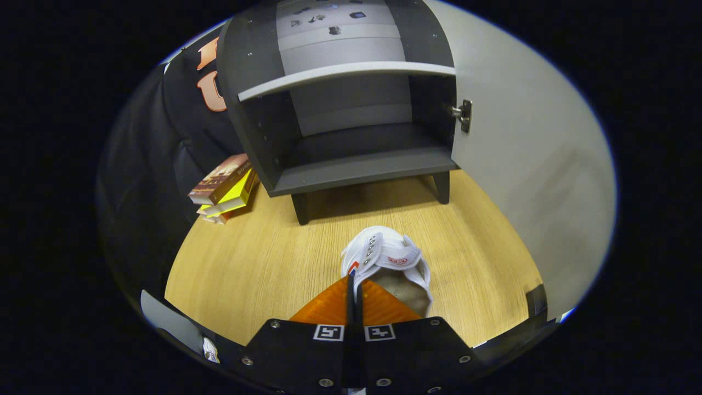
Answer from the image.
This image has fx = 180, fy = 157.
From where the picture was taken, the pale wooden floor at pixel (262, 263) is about 0.319 m away.
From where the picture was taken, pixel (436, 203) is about 0.378 m away.
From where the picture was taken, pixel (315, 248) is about 0.334 m away.
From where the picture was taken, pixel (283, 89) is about 0.187 m away.
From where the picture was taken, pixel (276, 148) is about 0.324 m away.
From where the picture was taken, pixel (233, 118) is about 0.194 m away.
